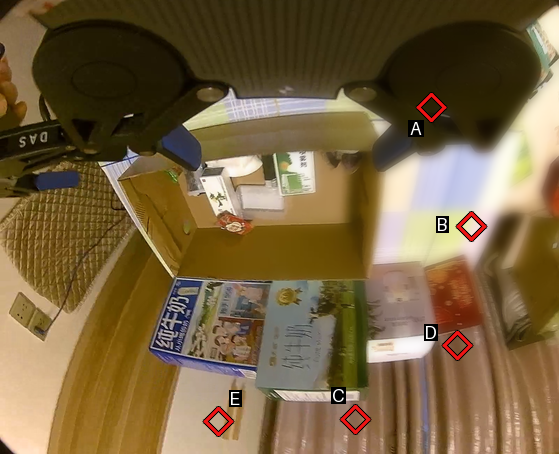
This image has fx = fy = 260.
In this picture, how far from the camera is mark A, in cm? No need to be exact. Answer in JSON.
{"value_cm": 6}

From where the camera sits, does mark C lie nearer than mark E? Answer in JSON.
{"value": false}

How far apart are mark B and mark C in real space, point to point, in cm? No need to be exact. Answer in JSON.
{"value_cm": 107}

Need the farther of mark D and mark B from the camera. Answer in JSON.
{"value": "mark D"}

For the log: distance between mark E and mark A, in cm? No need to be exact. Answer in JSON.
{"value_cm": 96}

